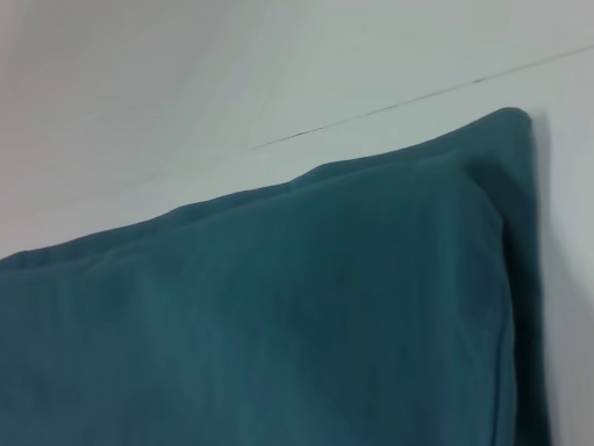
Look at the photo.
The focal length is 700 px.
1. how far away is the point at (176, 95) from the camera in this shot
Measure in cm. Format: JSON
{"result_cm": 55.0}
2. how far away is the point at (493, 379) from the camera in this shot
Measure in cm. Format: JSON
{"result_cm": 26.1}
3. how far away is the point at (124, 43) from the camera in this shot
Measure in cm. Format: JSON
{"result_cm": 67.0}
